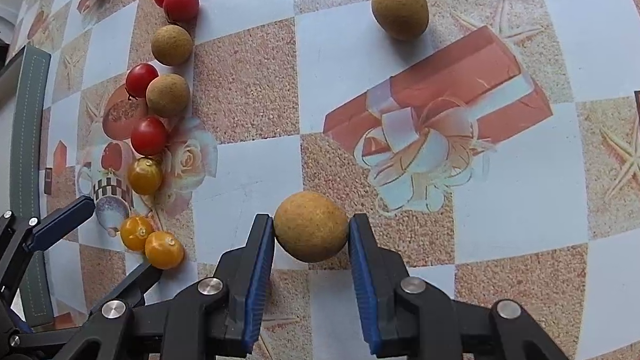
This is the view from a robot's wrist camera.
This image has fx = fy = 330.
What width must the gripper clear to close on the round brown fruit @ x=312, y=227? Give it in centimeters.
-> 2.8 cm
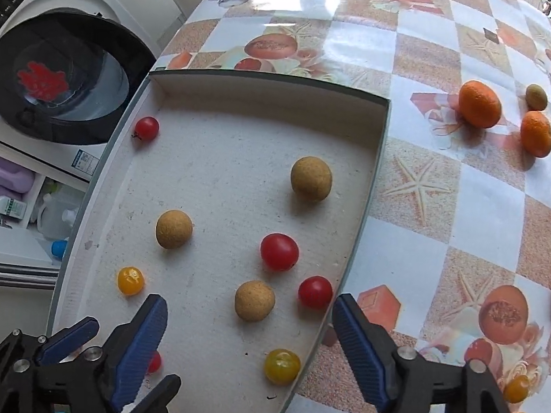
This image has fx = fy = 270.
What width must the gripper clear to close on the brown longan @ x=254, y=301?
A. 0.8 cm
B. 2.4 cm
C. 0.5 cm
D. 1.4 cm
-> B
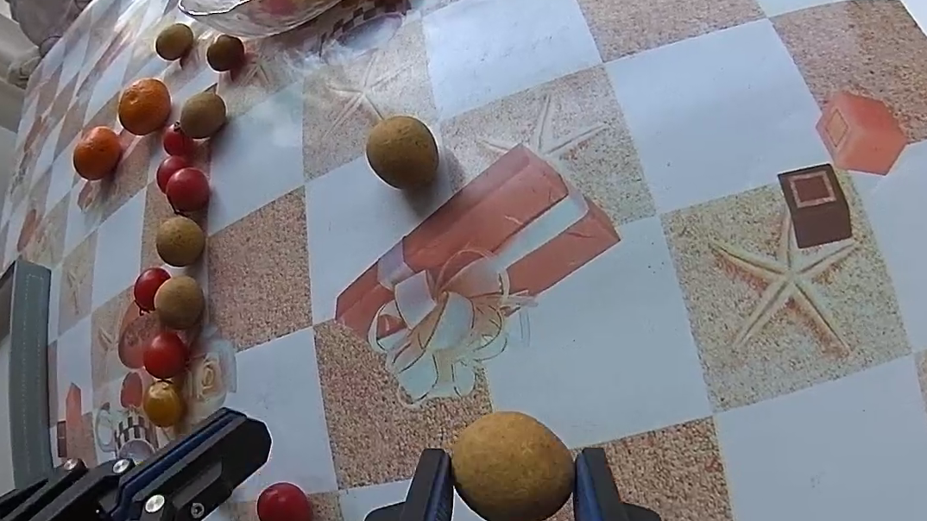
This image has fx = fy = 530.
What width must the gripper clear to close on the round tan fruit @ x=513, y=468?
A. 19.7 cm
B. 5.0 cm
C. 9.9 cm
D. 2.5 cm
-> D
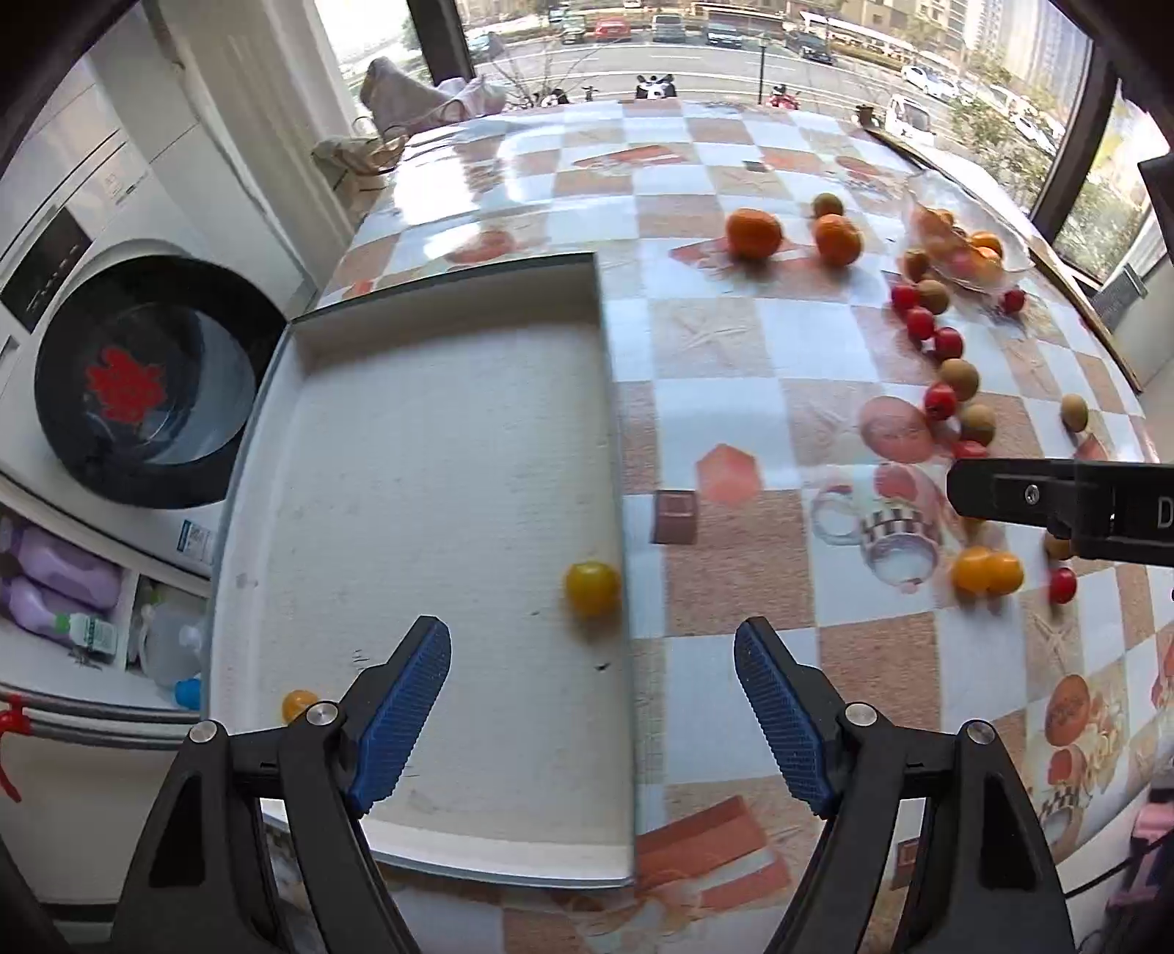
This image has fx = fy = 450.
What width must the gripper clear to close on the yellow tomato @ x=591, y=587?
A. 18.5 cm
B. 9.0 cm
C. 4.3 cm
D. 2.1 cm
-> D
